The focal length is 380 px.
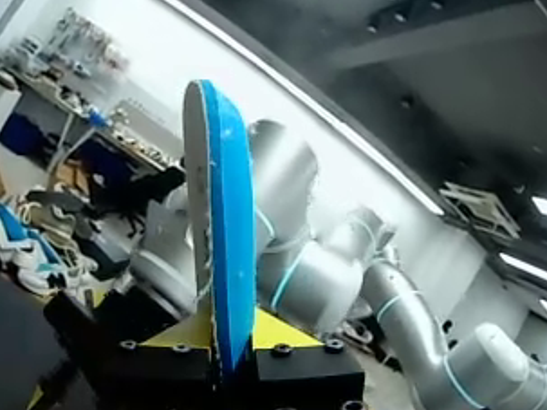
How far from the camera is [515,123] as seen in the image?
3.597 meters

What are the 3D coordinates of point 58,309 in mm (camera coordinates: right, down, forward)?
(-176, 92, 275)

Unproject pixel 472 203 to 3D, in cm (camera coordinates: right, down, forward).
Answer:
(276.7, 2.6, 480.8)

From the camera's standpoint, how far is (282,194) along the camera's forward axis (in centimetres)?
39.1

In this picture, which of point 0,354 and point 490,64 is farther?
point 490,64

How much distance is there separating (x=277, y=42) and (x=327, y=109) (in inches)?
43.41

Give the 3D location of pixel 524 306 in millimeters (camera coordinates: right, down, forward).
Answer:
(5040, 2109, 6255)

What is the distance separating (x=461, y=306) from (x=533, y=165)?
10.280ft

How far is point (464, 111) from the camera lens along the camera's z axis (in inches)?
163.02

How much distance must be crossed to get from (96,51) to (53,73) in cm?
63.7

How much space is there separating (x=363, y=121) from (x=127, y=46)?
327.1 centimetres

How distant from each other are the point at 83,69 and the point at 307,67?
288.2cm

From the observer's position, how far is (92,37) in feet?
13.611

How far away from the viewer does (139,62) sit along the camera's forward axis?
4400 millimetres

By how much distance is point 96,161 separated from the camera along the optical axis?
4095 mm

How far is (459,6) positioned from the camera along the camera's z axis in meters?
2.332

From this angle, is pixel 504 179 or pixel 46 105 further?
pixel 504 179

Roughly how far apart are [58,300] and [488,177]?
224.05 inches

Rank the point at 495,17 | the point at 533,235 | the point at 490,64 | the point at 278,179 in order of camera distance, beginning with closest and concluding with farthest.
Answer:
the point at 278,179, the point at 495,17, the point at 490,64, the point at 533,235

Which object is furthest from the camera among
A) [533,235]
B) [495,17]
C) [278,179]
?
[533,235]

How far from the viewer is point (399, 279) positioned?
705mm

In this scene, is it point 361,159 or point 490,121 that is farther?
point 361,159

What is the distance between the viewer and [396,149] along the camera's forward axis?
5.161 m
